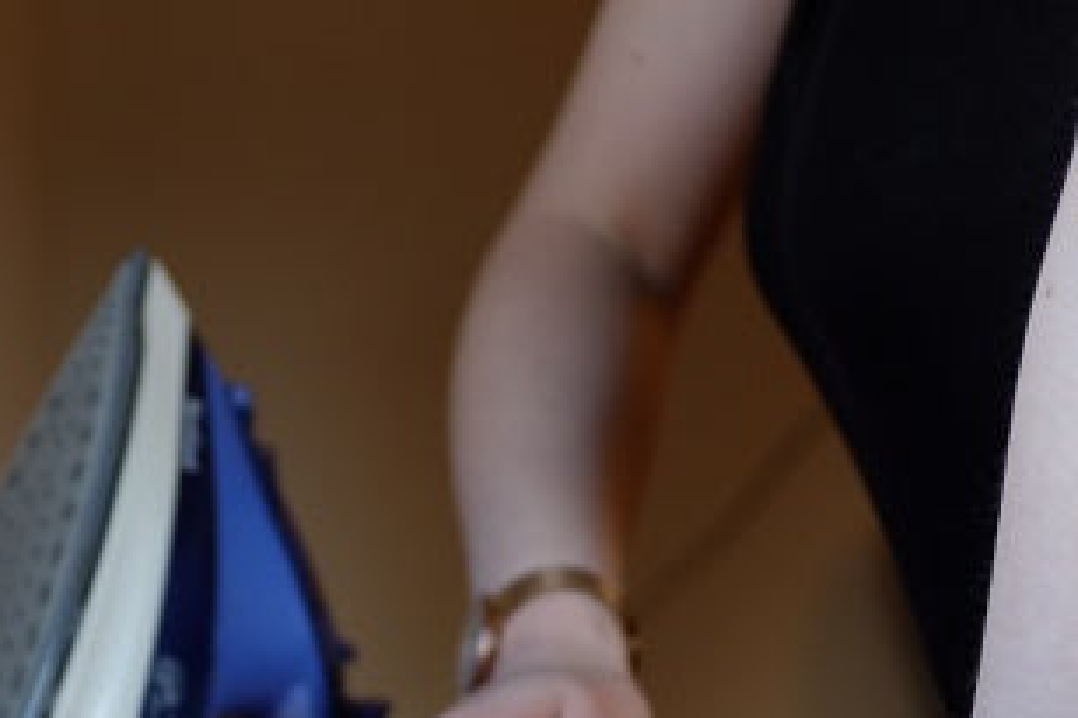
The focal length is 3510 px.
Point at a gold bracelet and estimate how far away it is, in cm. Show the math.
Position in the image: (519, 597)
Edges: (463, 639), (610, 590)
Size in the image = sqrt((610 - 463)^2 + (639 - 590)^2) = 155 px
True size: about 5.7 cm
Depth = focal length * true size / size in the image = 3510 * 5.7 / 155 = 129.1 cm
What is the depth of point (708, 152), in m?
1.355
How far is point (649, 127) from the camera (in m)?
1.350
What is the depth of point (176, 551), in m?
1.203
